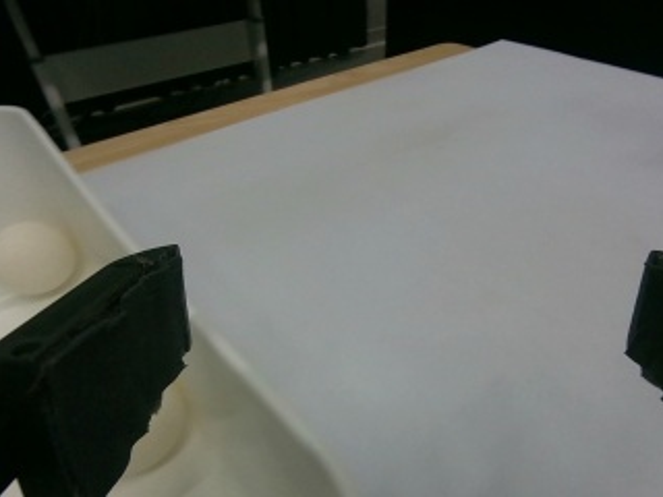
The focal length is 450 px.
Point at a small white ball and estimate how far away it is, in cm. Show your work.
Location: (30, 253)
Endpoints: (4, 284), (58, 230)
Span in pixels = sqrt((58 - 4)^2 + (284 - 230)^2) = 76 px
Real span: about 4.2 cm
Distance from the camera = focal length * real span / span in pixels = 450 * 4.2 / 76 = 24.9 cm
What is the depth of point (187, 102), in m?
2.12
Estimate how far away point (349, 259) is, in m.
0.28
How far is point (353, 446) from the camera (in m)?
0.19
